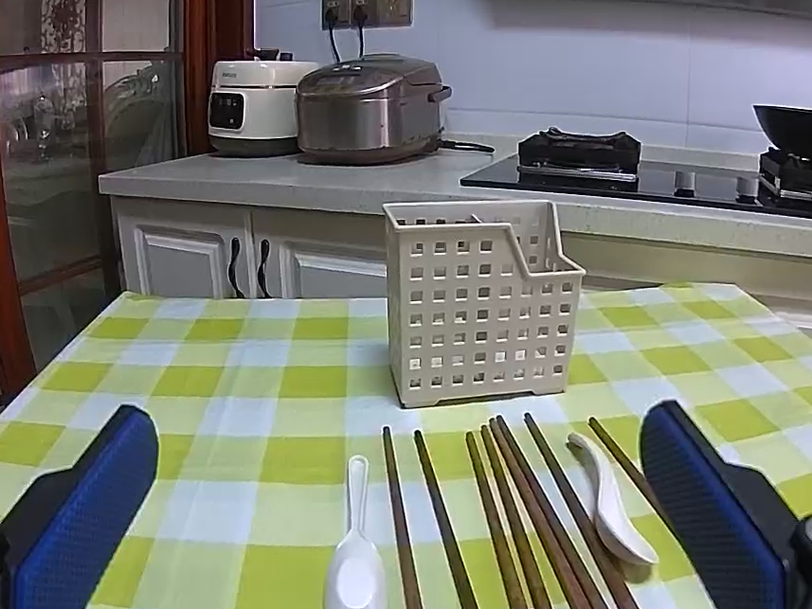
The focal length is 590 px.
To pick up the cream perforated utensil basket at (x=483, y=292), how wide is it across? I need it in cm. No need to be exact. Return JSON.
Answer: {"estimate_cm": 15}
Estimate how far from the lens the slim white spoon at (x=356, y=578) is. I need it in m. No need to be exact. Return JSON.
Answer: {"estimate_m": 0.25}
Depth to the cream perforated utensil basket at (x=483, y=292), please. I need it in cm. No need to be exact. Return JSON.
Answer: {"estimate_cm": 43}
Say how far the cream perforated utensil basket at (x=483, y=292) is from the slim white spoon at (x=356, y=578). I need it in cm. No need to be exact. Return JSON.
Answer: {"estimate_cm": 23}
